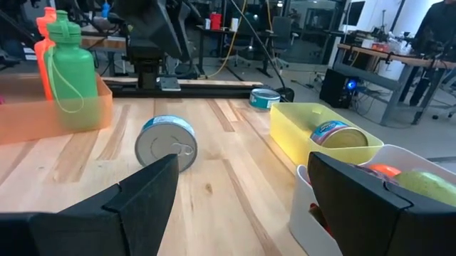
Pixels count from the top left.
Measured against the claw, the tin can at (335,135) lies right.
Before approaching the green pear at (422,182), the arm must first move 0.18 meters to the right and 0.07 meters down.
Moving straight along its axis, the tool tip reaches the level of the tin can at (335,135) after 0.24 meters.
The approach depth from the fingertips to the green pear at (422,182) is about 0.09 meters.
